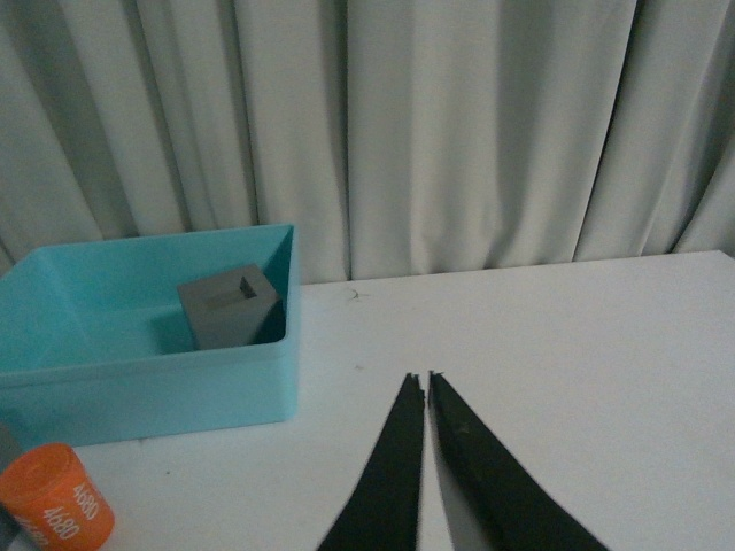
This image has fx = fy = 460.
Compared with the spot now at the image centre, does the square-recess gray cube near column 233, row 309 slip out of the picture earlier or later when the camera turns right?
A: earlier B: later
A: earlier
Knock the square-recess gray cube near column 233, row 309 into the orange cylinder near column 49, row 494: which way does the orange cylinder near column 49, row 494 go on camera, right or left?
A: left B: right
A: left
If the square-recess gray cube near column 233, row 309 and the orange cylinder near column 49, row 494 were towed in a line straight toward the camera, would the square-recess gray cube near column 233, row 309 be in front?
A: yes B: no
B: no
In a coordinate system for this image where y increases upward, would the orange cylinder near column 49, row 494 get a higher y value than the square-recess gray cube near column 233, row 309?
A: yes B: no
B: no
